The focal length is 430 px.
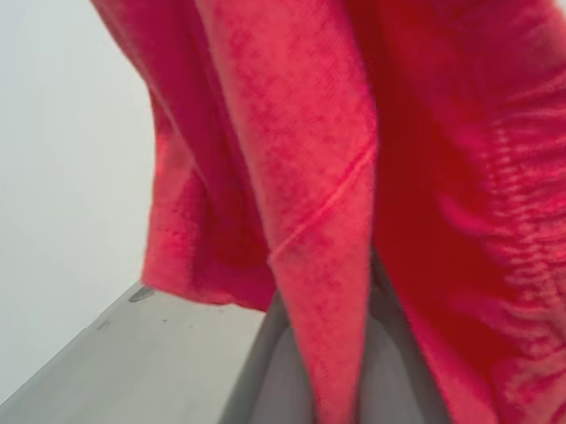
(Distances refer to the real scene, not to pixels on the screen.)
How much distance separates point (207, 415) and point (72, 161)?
0.45m

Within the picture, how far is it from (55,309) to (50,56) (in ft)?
1.33

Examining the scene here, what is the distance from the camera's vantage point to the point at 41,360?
2.423ft

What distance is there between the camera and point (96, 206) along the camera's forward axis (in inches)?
29.54

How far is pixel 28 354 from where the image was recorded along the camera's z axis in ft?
2.37

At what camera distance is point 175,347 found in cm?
77.8

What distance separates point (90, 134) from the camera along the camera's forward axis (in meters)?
0.72

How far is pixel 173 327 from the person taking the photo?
0.82 meters

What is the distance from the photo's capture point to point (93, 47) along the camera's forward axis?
0.70 metres

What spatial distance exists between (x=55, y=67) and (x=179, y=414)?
1.841 ft

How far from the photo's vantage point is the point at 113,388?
0.74m

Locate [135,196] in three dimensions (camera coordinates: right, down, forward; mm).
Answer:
(-271, -29, 803)

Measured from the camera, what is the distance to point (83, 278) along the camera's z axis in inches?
29.85

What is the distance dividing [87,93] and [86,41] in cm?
8.3

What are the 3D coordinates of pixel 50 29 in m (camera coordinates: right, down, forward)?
(-0.348, -0.274, 0.645)

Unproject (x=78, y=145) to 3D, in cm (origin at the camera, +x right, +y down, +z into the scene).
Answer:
(-33.1, -10.9, 70.9)
